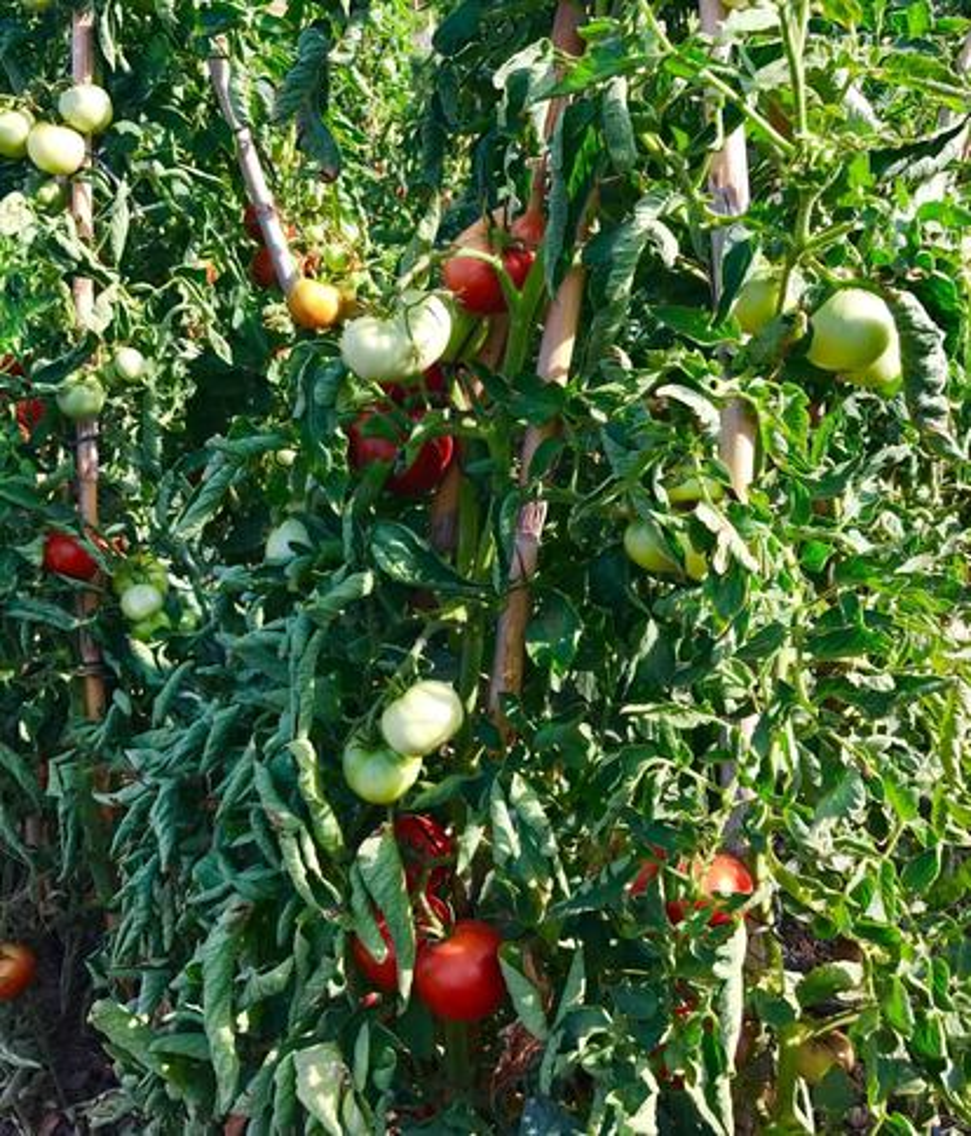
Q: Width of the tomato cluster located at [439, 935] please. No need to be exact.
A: 0.1 m
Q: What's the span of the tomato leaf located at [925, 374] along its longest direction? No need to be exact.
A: 0.1 m
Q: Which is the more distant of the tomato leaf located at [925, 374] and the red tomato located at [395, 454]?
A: The red tomato
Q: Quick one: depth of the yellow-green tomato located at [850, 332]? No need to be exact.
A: 1.4 m
